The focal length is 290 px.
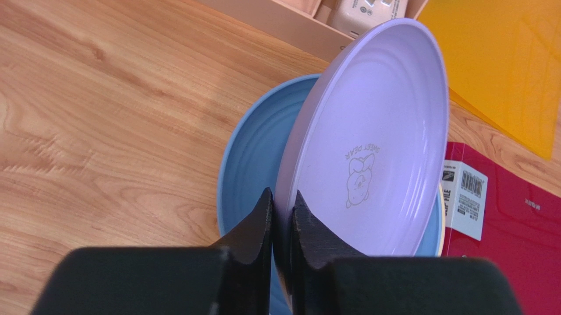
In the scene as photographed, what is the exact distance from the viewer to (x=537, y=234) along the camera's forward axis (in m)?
0.32

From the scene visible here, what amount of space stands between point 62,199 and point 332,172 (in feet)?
0.63

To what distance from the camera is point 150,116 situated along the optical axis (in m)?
0.23

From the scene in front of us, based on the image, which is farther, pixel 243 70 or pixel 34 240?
pixel 243 70

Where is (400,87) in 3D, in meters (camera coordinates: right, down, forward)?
(0.073, -0.045, 0.177)

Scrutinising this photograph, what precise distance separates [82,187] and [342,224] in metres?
0.19

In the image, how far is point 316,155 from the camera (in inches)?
5.78

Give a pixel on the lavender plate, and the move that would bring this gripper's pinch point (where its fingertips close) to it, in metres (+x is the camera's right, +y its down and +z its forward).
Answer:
(375, 131), offset (0.058, -0.037, 0.028)

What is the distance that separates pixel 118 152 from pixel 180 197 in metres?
0.06

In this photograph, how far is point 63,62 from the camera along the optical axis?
219 mm

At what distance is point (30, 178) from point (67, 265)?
226mm

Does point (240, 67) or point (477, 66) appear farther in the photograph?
point (477, 66)

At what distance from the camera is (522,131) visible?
344mm

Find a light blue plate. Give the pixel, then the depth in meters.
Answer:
(253,151), 0.213 meters

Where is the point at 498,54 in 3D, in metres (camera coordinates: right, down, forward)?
(0.270, -0.134, 0.355)

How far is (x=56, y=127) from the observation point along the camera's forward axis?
0.685ft

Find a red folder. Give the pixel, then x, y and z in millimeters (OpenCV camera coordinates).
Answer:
(520, 230), at (260, 77, 310)

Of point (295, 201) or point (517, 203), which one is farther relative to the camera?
point (517, 203)

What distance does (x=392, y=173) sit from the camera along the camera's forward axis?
19.9 centimetres

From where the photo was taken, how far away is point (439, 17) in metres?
0.33
